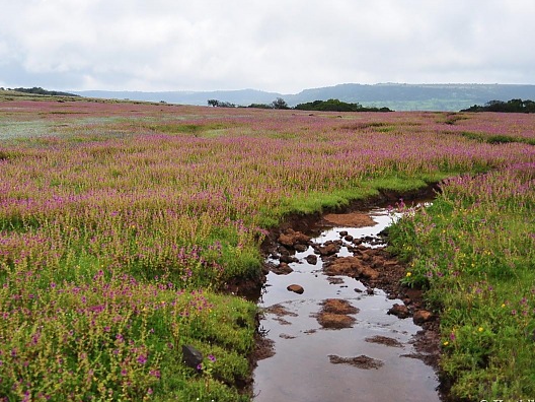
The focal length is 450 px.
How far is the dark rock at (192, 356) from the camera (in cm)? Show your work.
Edges: (192, 346), (192, 369)
Real size ~ 28.8 cm
Size in the image = 369 - 346 = 23 px
Depth = focal length * real size / size in the image = 450 * 28.8 / 23 = 563.5 cm
